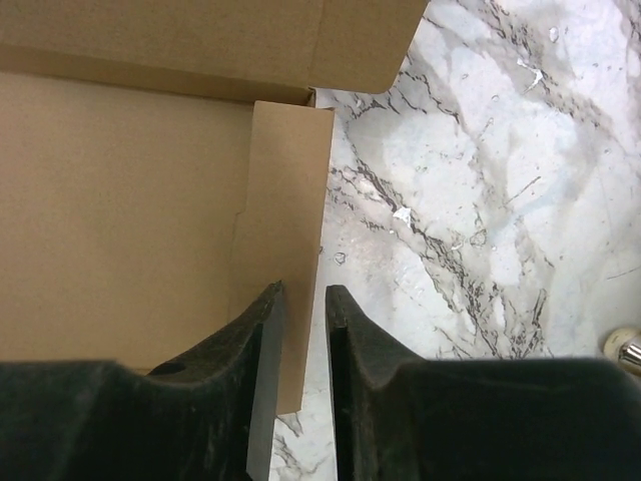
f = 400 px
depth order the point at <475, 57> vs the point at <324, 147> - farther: the point at <475, 57>
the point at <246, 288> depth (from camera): 6.0 inches
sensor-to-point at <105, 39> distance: 4.9 inches
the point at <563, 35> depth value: 7.2 inches
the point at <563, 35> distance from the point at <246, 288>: 7.3 inches
